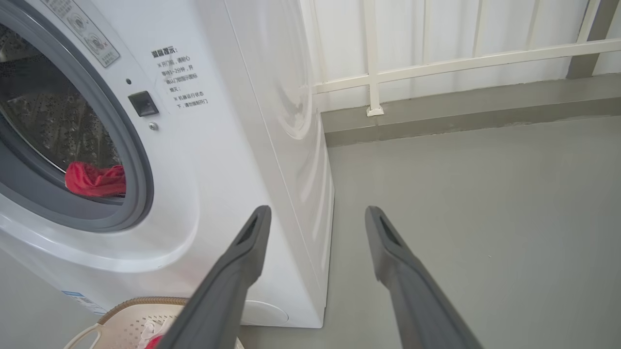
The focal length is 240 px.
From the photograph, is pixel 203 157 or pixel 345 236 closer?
pixel 203 157

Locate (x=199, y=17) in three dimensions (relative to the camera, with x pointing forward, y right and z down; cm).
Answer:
(17.3, -8.2, -13.3)

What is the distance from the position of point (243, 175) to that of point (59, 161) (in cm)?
45.5

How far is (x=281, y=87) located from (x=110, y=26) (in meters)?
0.202

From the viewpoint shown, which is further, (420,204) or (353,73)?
(353,73)

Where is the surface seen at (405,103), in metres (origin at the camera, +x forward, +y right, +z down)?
(1.184, 0.477, -0.457)

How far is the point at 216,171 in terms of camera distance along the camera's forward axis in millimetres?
254

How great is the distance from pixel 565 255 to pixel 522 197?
0.690ft

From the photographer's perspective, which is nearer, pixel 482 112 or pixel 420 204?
pixel 420 204

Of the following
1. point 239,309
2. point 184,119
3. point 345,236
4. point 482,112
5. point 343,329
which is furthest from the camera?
point 482,112

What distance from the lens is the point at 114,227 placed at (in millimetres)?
371

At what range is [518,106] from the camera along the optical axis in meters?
0.926

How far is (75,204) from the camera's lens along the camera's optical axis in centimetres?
40.4

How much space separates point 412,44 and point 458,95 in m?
0.343

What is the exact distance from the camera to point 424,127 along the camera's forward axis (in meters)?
1.024

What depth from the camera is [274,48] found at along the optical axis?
0.324 metres

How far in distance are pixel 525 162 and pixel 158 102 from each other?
3.389ft

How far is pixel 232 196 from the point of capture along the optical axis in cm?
27.4

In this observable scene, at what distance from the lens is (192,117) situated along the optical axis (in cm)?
21.7

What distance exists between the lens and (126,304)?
0.467 meters

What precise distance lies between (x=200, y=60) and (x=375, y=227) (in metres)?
0.191

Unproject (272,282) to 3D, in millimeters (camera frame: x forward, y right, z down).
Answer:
(379, -59, 140)

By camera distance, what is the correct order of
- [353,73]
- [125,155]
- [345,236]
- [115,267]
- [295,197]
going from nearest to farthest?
[125,155] < [295,197] < [115,267] < [345,236] < [353,73]
